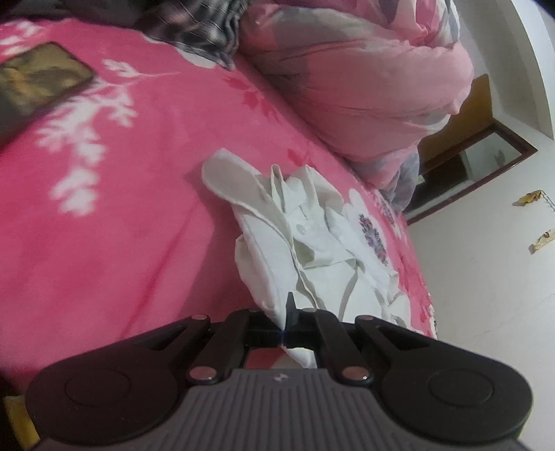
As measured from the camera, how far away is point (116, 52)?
0.178m

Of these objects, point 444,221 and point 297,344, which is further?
point 444,221

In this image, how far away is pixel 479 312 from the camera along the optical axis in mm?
1287

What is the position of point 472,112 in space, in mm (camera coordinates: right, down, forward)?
(2104, -1352, 1970)

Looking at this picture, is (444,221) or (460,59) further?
(444,221)

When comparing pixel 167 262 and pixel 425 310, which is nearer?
pixel 167 262

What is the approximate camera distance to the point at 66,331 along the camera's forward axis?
0.277ft

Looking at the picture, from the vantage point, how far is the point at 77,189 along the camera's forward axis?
0.377ft

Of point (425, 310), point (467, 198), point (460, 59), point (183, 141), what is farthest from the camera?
point (467, 198)

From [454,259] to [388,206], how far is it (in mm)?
1170

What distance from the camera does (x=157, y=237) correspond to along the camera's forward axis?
0.496ft

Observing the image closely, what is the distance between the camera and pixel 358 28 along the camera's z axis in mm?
351

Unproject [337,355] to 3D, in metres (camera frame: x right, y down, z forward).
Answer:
(0.017, 0.034, 0.068)

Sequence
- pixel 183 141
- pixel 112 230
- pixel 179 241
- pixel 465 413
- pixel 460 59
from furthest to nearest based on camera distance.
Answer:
1. pixel 460 59
2. pixel 183 141
3. pixel 179 241
4. pixel 112 230
5. pixel 465 413

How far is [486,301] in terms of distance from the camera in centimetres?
128.6

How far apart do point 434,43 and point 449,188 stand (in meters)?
2.670

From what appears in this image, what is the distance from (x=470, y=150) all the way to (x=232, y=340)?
134.23 inches

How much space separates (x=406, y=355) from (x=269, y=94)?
543 millimetres

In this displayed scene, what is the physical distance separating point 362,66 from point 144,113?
16.39 inches

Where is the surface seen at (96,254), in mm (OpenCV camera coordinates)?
(-98, 9, 113)

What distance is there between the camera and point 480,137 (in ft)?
7.058

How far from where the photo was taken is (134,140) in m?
0.164

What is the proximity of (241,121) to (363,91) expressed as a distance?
0.949 ft
